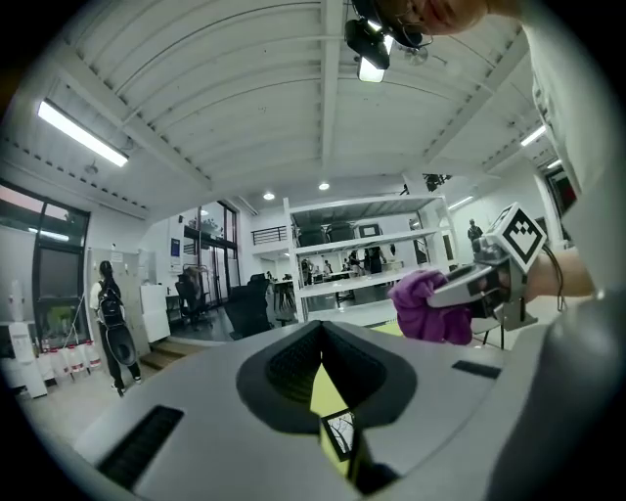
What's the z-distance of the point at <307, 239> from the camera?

Close to 62.2 in.

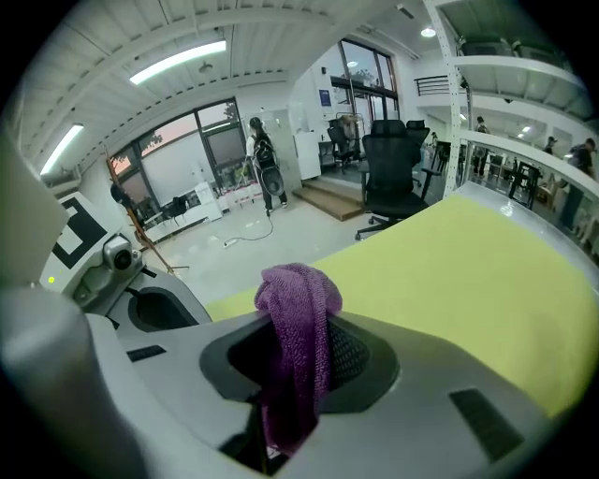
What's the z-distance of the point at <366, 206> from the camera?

Close to 46.7 in.

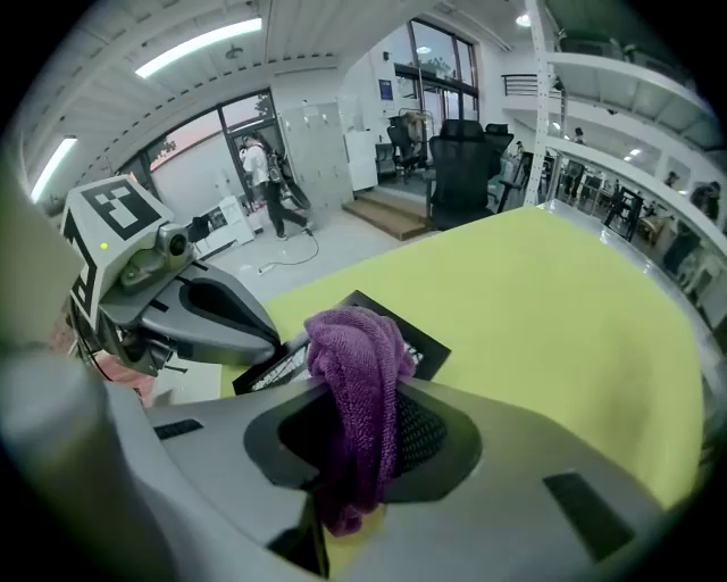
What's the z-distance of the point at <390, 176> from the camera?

Close to 126.9 in.

